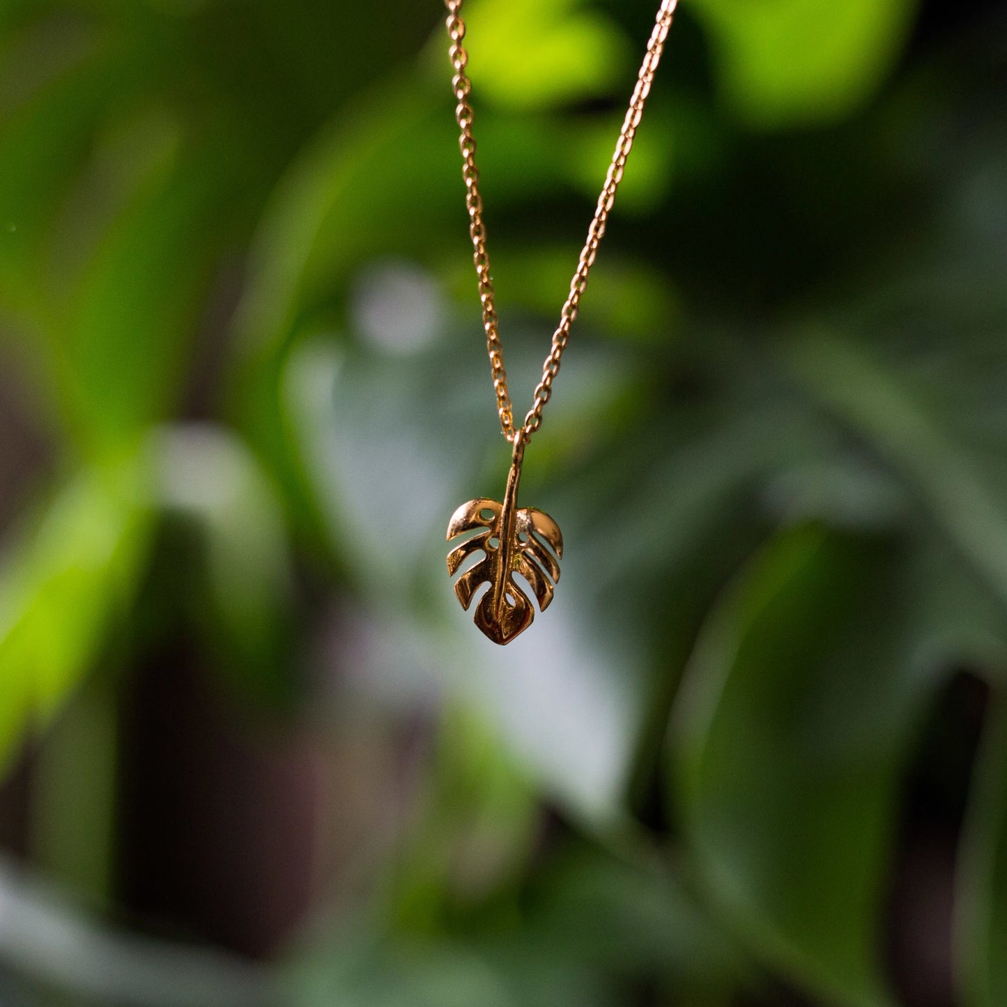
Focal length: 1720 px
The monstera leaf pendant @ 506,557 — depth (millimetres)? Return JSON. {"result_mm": 165}
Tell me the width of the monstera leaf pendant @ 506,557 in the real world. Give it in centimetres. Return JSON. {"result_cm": 1}
